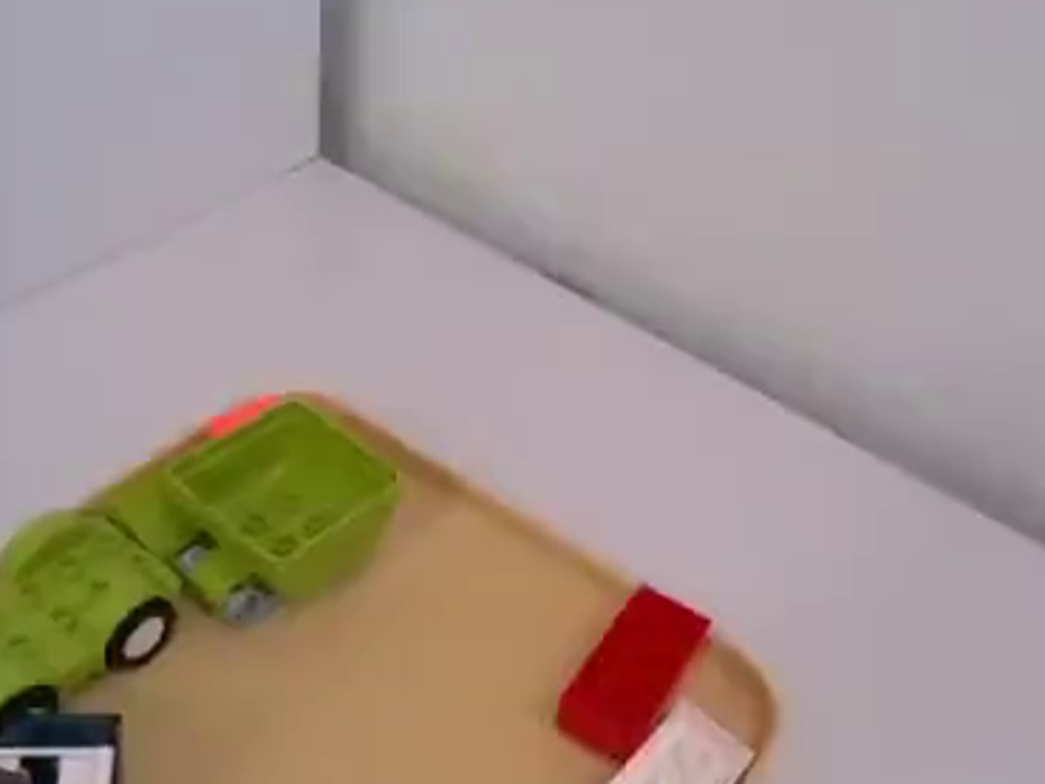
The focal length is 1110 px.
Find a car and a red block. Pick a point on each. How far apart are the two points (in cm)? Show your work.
Car: pixel (69, 607), depth ~ 37.9 cm
Red block: pixel (618, 697), depth ~ 39.5 cm
Gap in the image plane ~ 19.3 cm
Depth gap = 39.5 - 37.9 = 1.6 cm
Total distance = sqrt(gap in the image plane**2 + depth gap**2) = sqrt(19.3**2 + 1.6**2) = 19.4 cm
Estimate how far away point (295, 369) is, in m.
0.532
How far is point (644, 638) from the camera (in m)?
0.415
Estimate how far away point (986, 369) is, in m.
0.529
